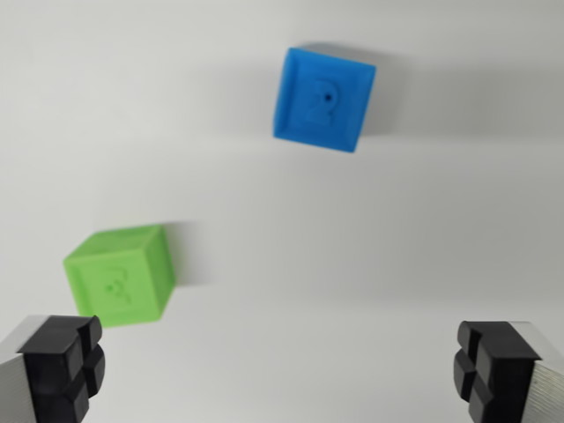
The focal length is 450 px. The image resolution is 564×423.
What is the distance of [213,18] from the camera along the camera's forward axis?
1.005ft

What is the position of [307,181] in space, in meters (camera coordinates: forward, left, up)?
(0.341, -0.015, 0.024)

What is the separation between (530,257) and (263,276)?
218 mm

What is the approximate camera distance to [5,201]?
1.110 feet

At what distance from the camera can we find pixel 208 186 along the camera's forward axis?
0.340m

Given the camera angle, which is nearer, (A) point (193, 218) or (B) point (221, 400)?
(A) point (193, 218)

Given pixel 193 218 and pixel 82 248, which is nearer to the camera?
pixel 82 248

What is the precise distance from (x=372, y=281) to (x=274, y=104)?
0.163 meters

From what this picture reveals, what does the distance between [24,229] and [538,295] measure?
16.41 inches

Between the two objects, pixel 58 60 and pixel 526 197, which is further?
pixel 526 197

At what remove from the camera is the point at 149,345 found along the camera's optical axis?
0.378 metres

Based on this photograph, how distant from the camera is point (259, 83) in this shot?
0.319m

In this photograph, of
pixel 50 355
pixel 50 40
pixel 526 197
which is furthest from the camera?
pixel 526 197

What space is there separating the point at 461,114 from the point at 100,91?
26.0 cm

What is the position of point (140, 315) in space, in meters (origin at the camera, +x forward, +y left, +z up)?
(0.313, 0.103, -0.072)

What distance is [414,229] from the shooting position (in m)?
0.355

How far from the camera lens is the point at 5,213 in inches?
13.43

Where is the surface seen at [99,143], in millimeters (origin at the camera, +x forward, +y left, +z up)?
(328, 139, 51)

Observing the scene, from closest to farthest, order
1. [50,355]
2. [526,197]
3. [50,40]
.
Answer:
[50,355] < [50,40] < [526,197]

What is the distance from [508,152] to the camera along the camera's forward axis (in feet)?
1.112

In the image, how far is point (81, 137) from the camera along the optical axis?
32.7 centimetres

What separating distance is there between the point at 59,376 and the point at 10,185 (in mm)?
298

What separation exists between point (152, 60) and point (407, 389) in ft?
1.121
